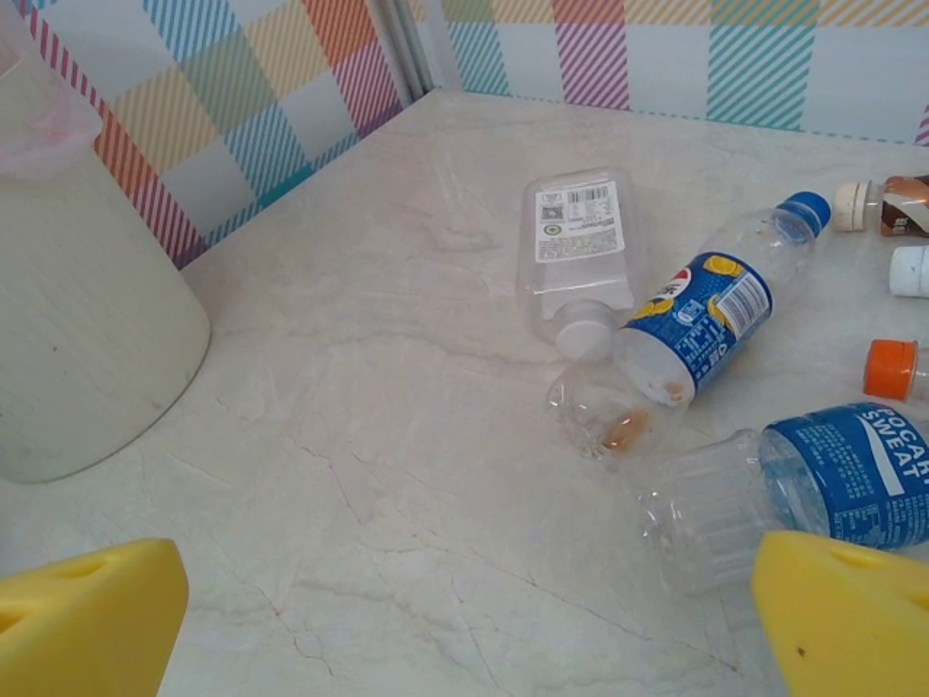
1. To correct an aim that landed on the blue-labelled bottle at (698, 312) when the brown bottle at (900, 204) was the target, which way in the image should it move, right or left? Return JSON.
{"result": "right"}
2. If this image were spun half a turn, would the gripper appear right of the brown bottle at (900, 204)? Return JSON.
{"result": "yes"}
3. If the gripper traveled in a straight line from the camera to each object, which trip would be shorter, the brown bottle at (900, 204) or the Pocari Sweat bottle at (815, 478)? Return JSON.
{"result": "the Pocari Sweat bottle"}
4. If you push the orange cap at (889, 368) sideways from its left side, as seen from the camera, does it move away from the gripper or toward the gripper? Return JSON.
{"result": "away from the gripper"}
